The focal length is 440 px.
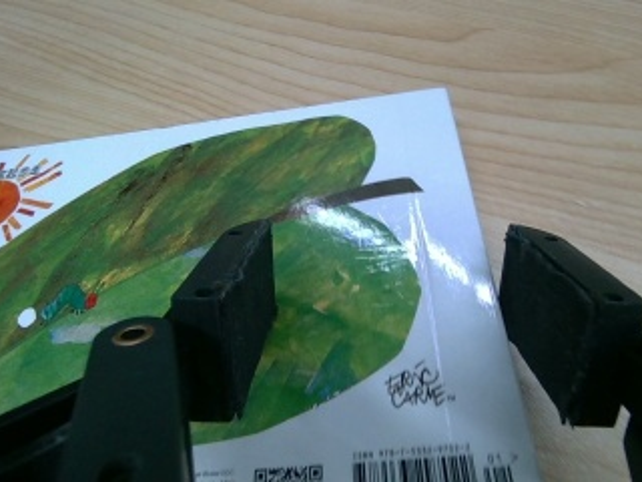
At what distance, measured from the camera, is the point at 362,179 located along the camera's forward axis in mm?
120

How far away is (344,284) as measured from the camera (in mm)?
100

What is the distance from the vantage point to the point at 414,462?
81 mm

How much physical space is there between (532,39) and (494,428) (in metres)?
0.148

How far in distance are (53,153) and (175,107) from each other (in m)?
0.045

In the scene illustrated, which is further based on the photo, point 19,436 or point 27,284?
point 27,284

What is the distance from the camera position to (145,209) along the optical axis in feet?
0.409

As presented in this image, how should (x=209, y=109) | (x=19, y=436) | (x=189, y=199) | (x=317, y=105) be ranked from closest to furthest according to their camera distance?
(x=19, y=436), (x=189, y=199), (x=317, y=105), (x=209, y=109)

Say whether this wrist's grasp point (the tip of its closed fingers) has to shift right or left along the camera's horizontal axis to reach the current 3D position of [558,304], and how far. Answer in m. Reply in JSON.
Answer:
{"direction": "right", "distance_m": 0.024}

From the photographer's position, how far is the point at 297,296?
100 mm

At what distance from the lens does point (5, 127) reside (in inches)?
7.23

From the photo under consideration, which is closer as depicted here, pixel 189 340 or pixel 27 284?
pixel 189 340

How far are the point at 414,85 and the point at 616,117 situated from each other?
0.229 feet

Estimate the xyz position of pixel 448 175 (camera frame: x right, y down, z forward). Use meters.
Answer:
(0.035, -0.018, 0.117)

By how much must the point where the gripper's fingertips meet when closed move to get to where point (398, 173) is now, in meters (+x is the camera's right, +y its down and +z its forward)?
(0.005, -0.025, 0.009)

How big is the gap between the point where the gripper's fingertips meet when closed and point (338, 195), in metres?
0.023

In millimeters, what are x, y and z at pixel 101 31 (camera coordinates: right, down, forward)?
(-101, -97, 209)

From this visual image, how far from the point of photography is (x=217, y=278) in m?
0.074

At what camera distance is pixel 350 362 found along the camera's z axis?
92 millimetres

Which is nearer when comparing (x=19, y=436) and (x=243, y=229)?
(x=19, y=436)

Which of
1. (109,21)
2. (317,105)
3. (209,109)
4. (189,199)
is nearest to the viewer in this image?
(189,199)

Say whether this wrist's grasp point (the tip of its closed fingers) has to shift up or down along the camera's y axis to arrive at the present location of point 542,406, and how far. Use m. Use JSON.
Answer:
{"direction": "down", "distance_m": 0.029}

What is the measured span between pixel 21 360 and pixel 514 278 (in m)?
0.111

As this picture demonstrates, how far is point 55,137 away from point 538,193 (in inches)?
7.01

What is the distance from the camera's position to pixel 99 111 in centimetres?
18.0

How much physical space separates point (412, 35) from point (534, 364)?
0.142m

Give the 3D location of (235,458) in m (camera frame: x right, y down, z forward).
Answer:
(-0.017, 0.043, 0.087)
